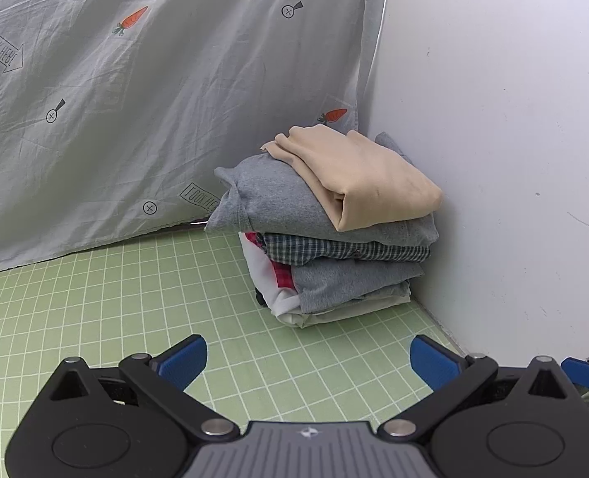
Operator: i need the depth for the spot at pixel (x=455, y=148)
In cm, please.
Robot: Depth: 43.3cm.
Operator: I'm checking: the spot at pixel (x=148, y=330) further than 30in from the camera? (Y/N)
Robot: N
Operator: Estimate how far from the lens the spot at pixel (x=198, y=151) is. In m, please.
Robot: 0.550m.
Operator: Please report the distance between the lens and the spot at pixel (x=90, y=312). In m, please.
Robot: About 0.431m from the camera.
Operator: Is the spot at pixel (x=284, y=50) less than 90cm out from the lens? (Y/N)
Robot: Y
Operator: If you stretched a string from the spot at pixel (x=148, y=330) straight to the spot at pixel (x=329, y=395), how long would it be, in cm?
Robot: I'd say 28.6cm.
